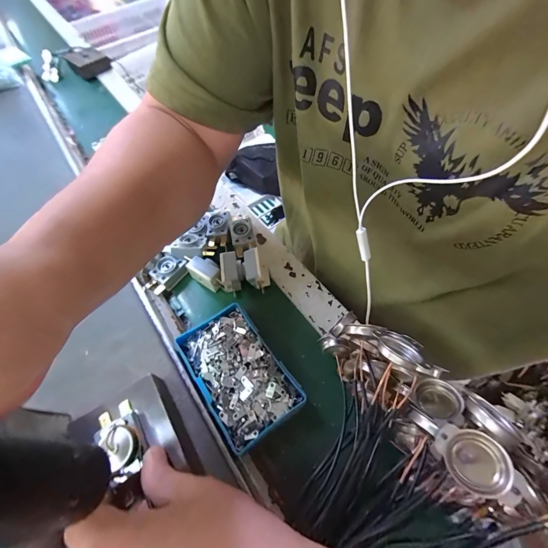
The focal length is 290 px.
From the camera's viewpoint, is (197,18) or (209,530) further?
(197,18)

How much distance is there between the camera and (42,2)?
1306mm

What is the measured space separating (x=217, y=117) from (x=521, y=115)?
19.9 centimetres

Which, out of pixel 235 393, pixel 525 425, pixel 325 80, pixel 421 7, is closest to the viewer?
pixel 421 7

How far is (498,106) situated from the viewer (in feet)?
0.468

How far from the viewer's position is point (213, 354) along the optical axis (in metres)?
0.261

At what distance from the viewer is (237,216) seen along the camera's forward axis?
15.00 inches

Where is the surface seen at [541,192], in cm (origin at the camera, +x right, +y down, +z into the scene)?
(13.1, -4.0, 14.1)

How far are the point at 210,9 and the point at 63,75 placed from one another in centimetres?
65.8

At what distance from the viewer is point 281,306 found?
1.075 ft

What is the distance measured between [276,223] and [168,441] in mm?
506

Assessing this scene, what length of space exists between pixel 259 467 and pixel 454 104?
28.7cm

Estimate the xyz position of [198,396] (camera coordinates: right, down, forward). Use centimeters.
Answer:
(-6.5, 10.4, 24.5)

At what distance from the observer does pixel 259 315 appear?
1.052 feet

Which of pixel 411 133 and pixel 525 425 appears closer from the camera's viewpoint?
pixel 411 133

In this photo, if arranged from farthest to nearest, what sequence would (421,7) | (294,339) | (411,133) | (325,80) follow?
1. (294,339)
2. (325,80)
3. (411,133)
4. (421,7)

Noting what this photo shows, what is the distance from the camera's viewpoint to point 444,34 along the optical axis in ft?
0.479

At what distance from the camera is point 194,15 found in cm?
20.3

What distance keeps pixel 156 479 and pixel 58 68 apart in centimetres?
82.3

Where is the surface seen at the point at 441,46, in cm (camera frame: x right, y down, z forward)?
(8.7, -11.8, 14.9)

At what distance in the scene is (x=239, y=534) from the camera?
0.388ft

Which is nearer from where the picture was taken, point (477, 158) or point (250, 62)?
point (477, 158)

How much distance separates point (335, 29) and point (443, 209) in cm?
13.6
